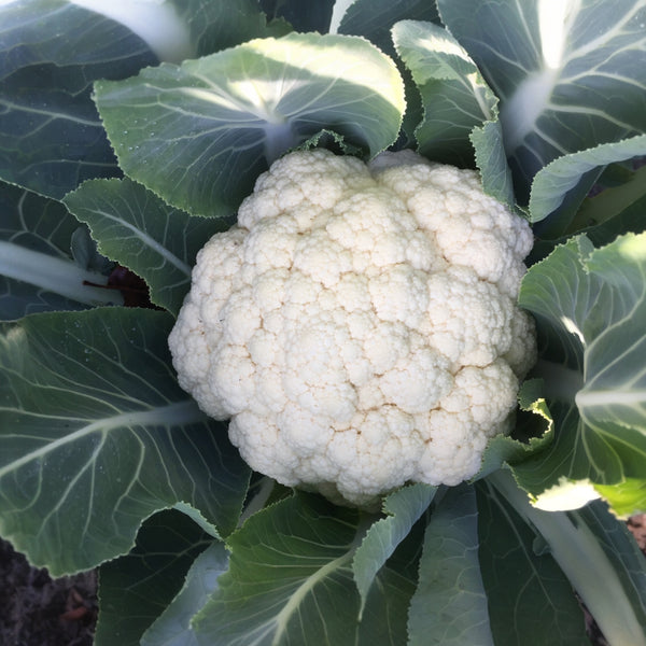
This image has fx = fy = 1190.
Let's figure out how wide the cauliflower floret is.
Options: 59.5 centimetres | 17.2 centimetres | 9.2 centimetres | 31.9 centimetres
17.2 centimetres
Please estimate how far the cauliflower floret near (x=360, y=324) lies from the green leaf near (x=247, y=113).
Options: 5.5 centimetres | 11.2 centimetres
11.2 centimetres
